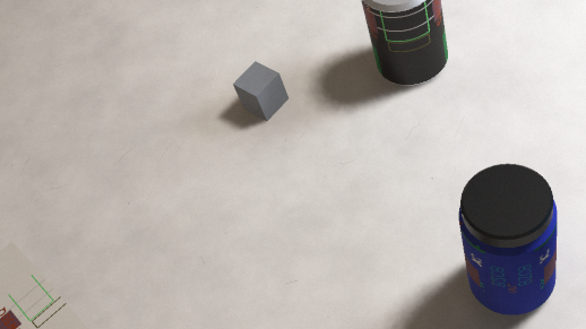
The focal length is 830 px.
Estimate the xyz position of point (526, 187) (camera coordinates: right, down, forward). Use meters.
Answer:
(0.169, 0.016, 0.591)

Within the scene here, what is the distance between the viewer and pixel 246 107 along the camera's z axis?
0.869m

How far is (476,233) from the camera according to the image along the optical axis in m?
0.585

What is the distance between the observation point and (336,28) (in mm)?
911

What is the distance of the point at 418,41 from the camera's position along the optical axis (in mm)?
785

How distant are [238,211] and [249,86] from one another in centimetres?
13.0

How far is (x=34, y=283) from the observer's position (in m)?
0.807

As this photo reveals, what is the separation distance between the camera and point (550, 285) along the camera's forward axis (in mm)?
647

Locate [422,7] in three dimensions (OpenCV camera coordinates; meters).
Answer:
(0.118, -0.144, 0.756)

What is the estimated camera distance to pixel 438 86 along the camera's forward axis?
828 millimetres

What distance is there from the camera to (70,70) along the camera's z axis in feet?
3.203

